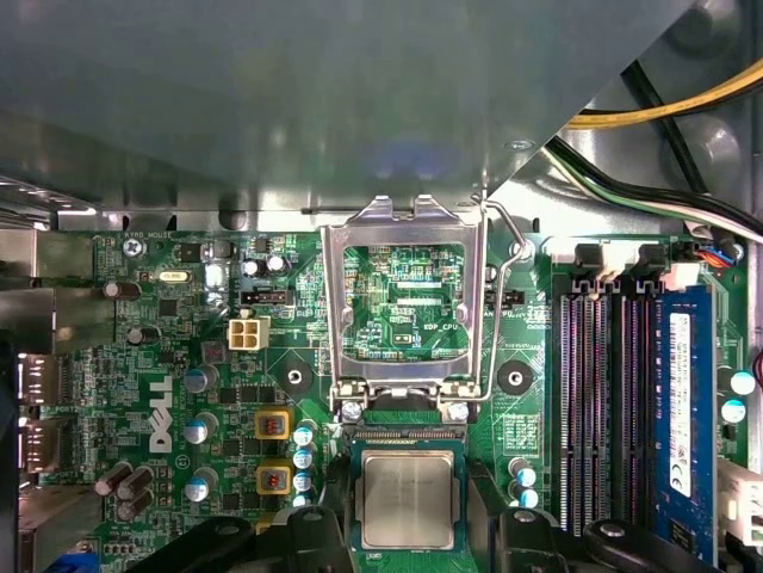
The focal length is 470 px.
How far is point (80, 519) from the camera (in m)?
0.15
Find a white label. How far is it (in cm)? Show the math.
Pixel: (680, 321)
Endpoints: (680, 314), (680, 492)
Apparent size = 492 - 314 = 178 px
Real size ≈ 5.3 cm
Distance from the camera = focal length · real size / apparent size = 470 · 5.3 / 178 = 14.0 cm
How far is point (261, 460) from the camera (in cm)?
16.1
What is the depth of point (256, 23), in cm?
5.3
